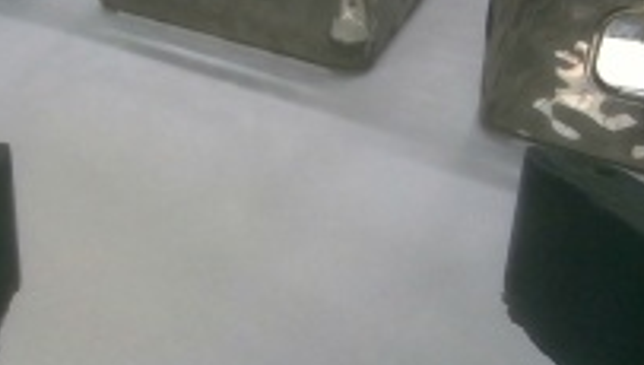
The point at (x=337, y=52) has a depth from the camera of 28.0 cm.
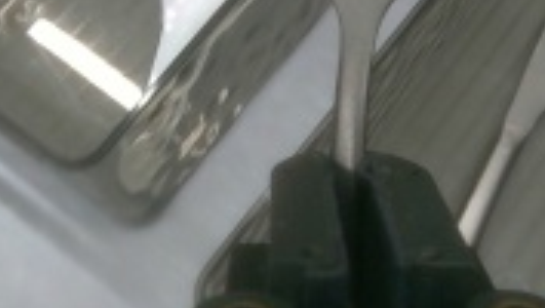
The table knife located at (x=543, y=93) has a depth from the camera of 26.8 cm.
